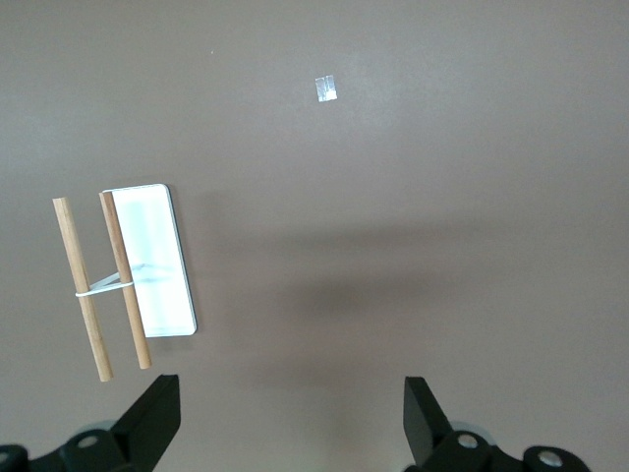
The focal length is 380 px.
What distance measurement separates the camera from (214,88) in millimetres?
519

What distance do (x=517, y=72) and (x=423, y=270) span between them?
0.922 ft

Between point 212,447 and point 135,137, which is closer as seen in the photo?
point 135,137

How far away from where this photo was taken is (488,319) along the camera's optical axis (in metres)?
0.55

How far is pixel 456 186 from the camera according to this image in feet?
1.68

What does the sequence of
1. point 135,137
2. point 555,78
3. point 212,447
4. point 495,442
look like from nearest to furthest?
point 555,78 → point 135,137 → point 495,442 → point 212,447

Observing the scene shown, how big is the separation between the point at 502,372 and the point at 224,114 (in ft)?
1.80

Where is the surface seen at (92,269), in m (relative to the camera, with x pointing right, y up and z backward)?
(-0.361, -0.048, -0.607)

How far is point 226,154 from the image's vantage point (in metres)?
0.54

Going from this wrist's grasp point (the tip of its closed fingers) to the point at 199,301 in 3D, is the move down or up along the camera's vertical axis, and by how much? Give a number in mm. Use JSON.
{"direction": "down", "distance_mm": 34}

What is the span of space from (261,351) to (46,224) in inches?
15.59

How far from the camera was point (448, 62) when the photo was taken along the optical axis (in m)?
0.48

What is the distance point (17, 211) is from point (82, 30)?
0.30m

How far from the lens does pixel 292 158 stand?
0.53m

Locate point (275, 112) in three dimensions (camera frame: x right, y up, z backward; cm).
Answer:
(-5.7, 17.4, -51.7)

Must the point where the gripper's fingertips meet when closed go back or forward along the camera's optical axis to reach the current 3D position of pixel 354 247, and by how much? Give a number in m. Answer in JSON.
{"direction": "forward", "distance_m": 0.383}

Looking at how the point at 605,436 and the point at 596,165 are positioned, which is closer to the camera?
the point at 596,165

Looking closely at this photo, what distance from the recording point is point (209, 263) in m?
0.58

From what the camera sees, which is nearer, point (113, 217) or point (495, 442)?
point (113, 217)

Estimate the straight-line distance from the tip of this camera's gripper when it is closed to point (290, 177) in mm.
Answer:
401

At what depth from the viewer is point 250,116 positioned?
52.3 centimetres

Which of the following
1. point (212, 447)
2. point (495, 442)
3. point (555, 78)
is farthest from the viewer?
point (212, 447)

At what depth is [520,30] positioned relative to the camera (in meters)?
0.46

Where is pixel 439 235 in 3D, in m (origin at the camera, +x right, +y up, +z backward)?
(0.170, 0.007, -0.528)

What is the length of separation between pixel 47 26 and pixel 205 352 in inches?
20.72

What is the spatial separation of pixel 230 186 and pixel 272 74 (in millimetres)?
164

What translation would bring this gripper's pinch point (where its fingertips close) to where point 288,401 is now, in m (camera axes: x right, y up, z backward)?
(-0.037, -0.201, -0.456)
